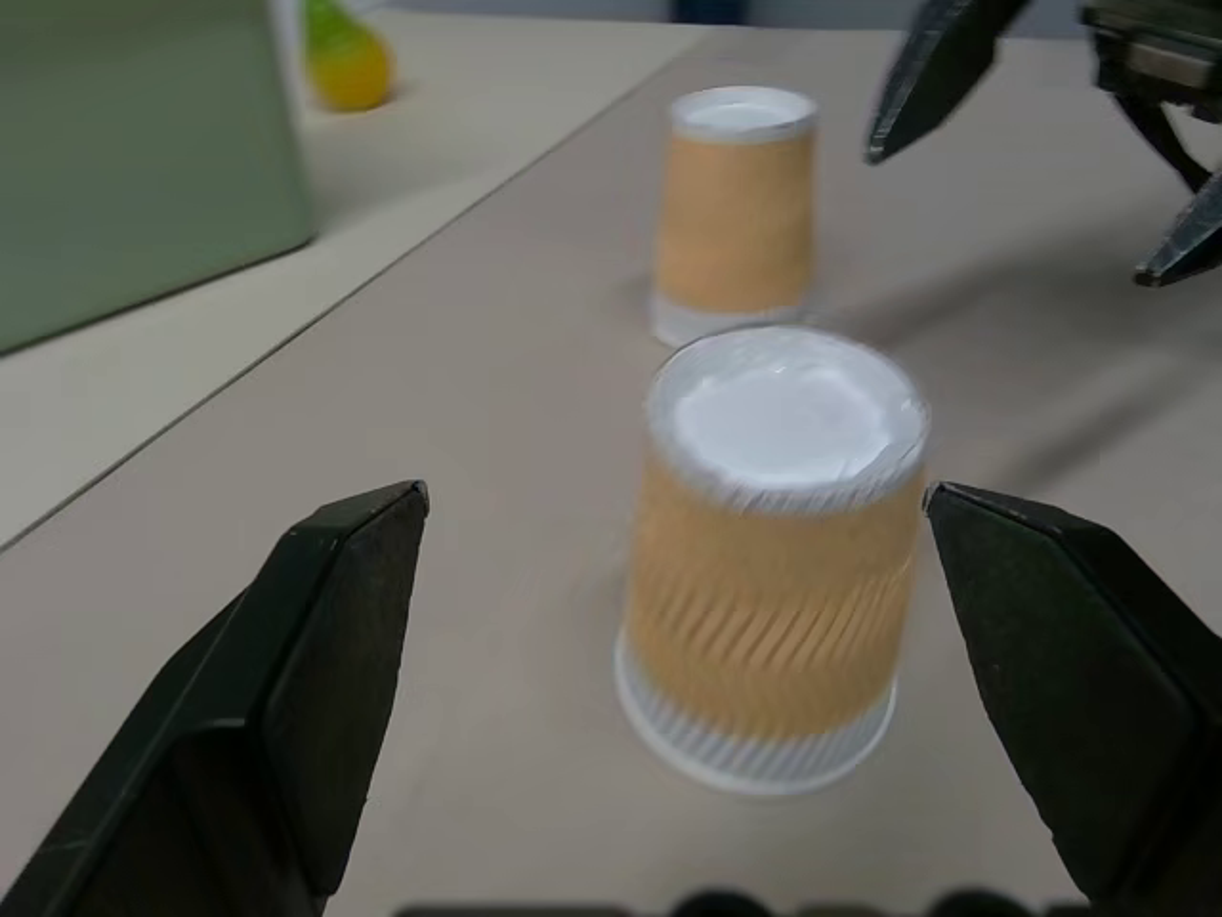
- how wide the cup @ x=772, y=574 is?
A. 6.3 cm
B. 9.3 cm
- A
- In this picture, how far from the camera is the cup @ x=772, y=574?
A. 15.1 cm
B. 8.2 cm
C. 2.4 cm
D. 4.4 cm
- A
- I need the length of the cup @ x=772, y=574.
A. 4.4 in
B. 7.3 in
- A
